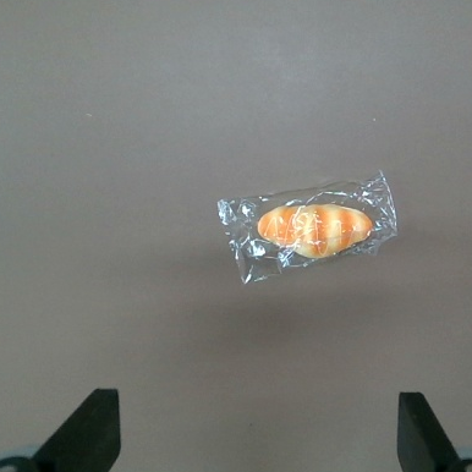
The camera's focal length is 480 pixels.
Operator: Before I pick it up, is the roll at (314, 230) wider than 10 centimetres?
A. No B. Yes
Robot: A.
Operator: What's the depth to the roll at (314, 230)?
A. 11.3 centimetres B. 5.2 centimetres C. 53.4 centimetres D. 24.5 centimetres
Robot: C.
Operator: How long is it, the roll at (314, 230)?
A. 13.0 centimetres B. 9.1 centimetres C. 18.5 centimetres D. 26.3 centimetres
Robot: A.
